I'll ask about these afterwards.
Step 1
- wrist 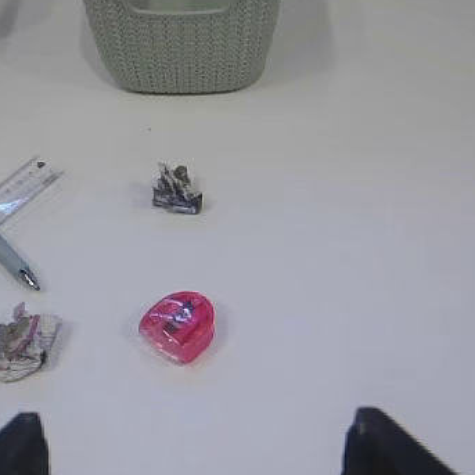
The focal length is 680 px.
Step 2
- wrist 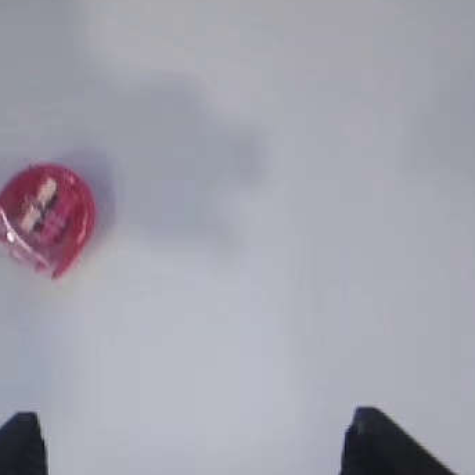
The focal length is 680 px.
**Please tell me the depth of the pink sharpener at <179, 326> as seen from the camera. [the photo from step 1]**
15.0 inches.

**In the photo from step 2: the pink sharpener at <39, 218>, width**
1.5 inches.

